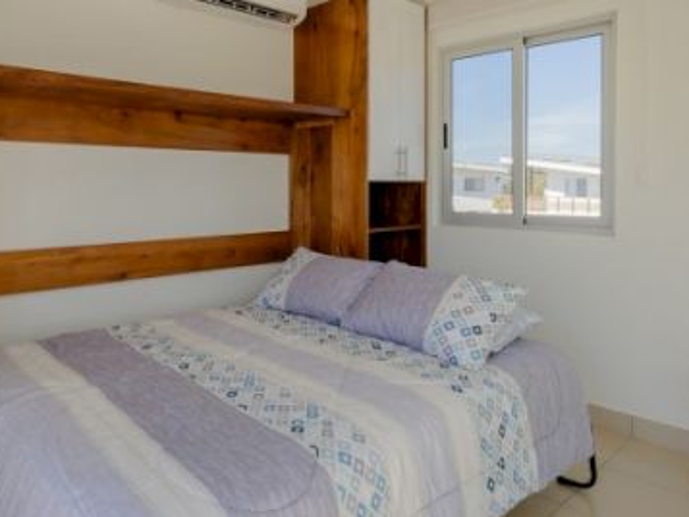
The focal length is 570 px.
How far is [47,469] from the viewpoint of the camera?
1.31m

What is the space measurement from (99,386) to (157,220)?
127cm

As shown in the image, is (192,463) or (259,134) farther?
(259,134)

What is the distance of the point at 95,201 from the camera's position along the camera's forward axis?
257cm

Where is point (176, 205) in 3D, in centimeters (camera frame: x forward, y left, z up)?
(293, 89, 28)

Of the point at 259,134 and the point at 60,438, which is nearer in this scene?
the point at 60,438

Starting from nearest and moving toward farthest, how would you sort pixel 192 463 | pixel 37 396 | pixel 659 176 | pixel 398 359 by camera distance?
pixel 192 463 → pixel 37 396 → pixel 398 359 → pixel 659 176

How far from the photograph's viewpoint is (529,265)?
3.33m

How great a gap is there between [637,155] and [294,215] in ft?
5.96

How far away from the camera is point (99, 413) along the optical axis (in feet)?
5.09

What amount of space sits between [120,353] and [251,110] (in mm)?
1467

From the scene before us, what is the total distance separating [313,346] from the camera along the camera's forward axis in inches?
89.5

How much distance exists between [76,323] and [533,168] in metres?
2.54

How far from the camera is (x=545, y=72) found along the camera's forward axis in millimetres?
3270

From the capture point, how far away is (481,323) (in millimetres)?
2206

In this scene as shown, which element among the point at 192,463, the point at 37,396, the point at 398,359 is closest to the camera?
the point at 192,463

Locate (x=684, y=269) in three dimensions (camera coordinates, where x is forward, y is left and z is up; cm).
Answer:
(285, -150, -4)

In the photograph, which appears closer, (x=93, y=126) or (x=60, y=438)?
(x=60, y=438)

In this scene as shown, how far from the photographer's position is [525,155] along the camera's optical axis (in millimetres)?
3354

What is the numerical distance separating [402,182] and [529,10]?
45.8 inches

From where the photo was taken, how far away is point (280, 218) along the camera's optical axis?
353 cm

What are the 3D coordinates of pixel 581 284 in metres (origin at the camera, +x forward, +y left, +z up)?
(3.16, -1.19, -0.13)

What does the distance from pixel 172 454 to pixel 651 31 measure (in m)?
2.76
